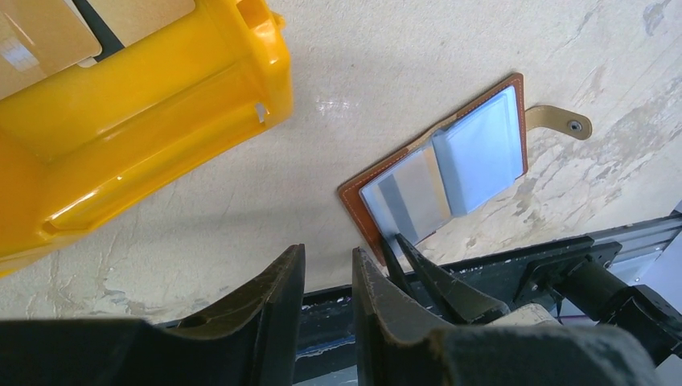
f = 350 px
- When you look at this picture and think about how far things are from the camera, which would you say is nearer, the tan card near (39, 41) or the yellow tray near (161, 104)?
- the tan card
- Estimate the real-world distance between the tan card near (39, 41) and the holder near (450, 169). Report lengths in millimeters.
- roughly 242 mm
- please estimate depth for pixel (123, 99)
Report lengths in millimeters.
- roughly 156 mm
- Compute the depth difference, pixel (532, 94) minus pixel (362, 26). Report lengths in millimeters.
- roughly 84 mm
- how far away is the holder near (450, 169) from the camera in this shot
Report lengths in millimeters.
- roughly 264 mm
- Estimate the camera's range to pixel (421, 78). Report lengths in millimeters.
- roughly 220 mm
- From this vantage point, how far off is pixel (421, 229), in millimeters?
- roughly 291 mm
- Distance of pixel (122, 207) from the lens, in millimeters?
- roughly 149 mm
